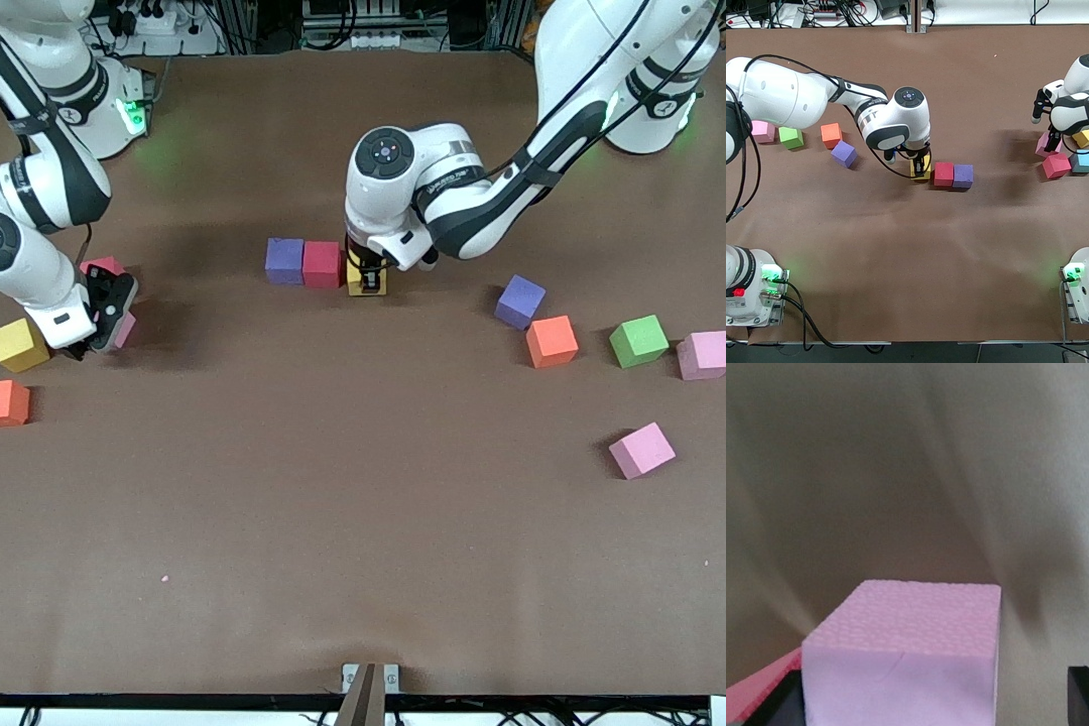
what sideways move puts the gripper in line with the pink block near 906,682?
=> 0.8 cm left
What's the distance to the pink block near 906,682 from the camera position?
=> approximately 12.4 cm
